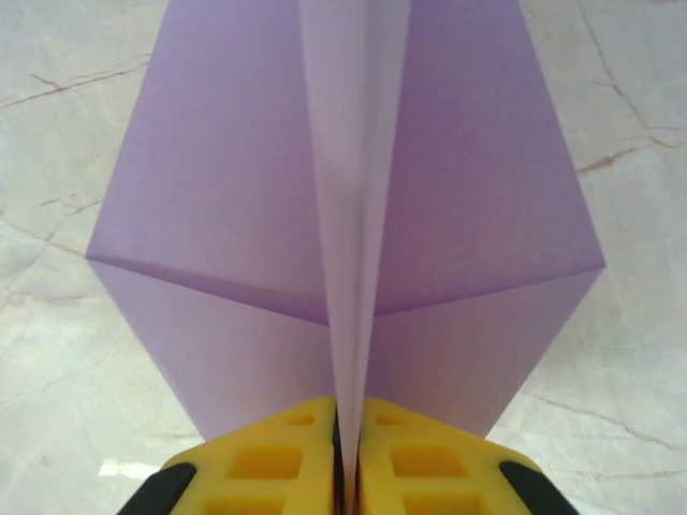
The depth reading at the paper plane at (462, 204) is 0.094 meters.
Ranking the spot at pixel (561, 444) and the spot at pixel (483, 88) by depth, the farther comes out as the spot at pixel (561, 444).
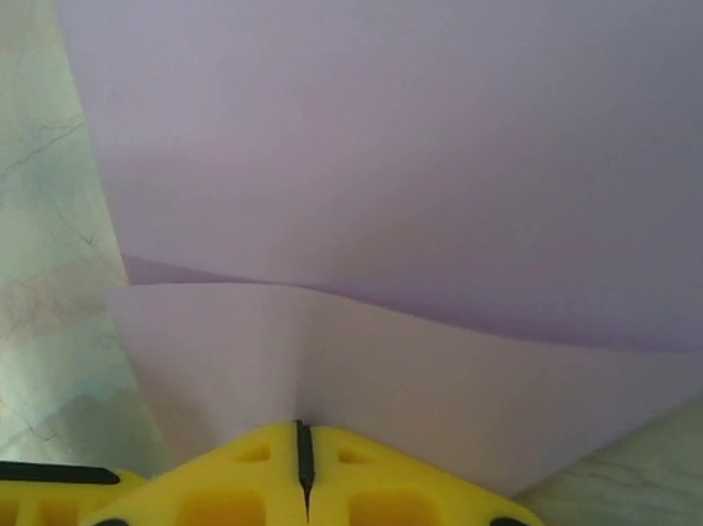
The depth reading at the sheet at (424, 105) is 0.065 meters.
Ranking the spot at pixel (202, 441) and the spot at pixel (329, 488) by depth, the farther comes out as the spot at pixel (202, 441).
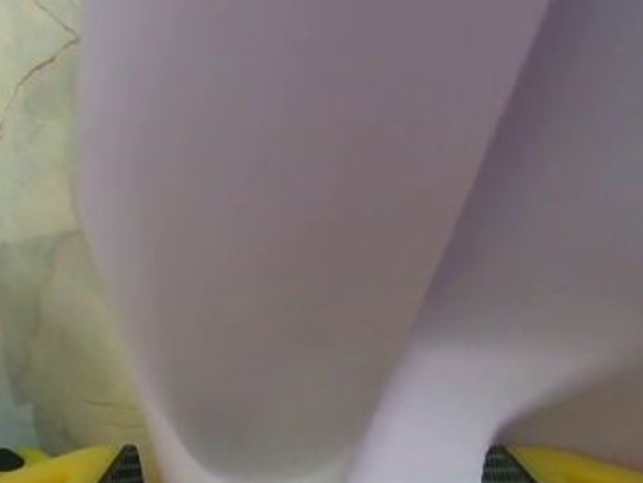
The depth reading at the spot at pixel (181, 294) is 0.107 meters.
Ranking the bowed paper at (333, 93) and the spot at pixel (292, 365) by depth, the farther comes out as the spot at pixel (292, 365).
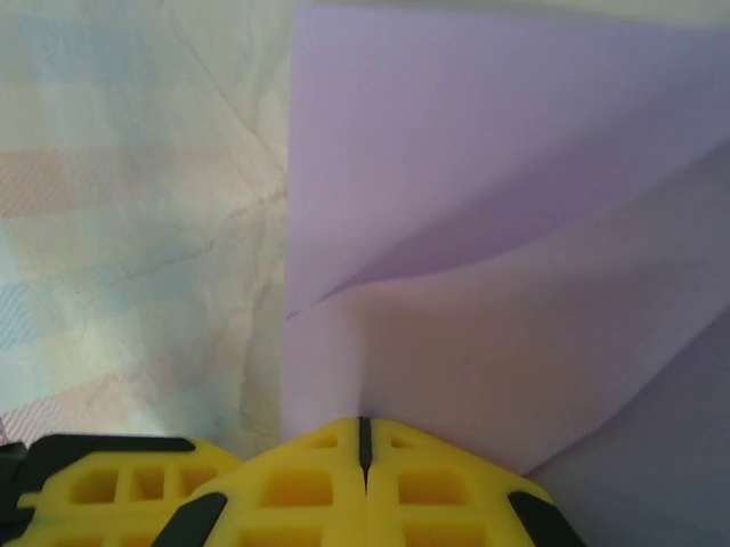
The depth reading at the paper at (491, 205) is 0.064 meters.
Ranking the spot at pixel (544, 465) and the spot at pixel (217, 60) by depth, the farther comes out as the spot at pixel (217, 60).
